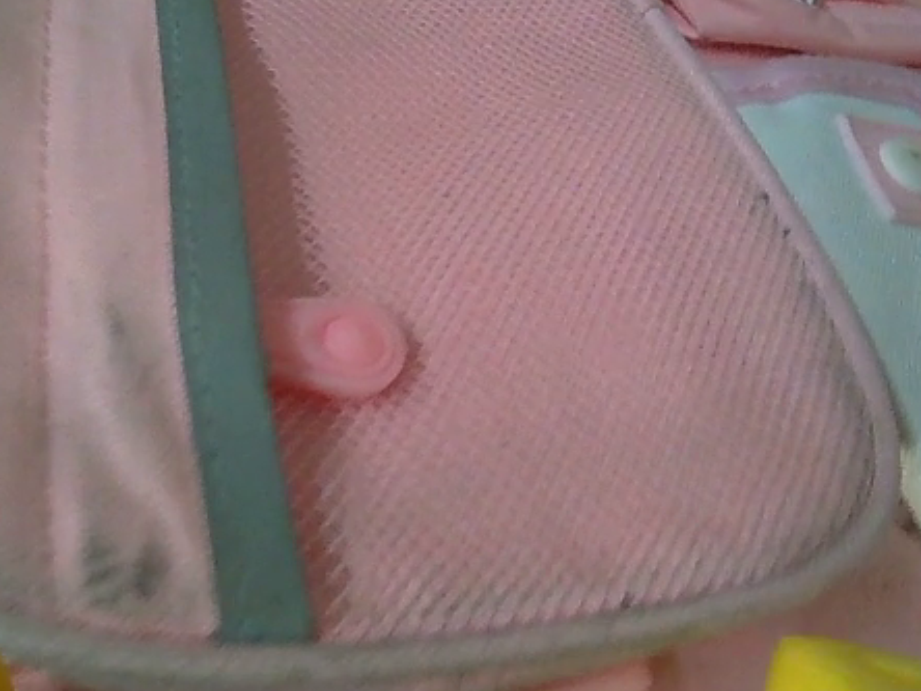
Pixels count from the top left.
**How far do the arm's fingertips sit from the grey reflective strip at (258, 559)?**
2.0 centimetres

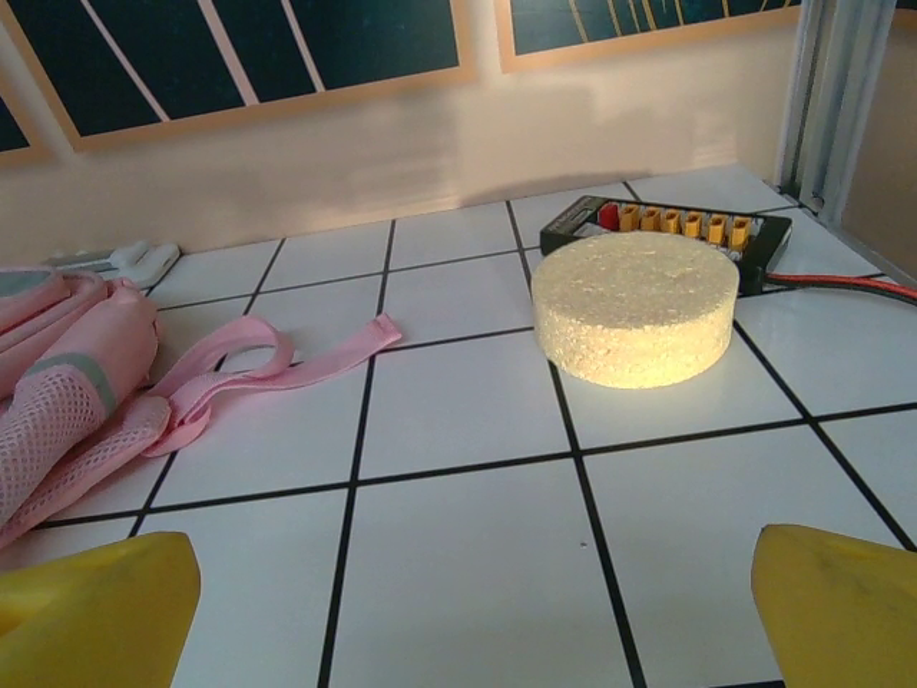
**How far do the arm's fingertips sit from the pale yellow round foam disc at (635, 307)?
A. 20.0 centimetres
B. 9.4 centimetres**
A. 20.0 centimetres

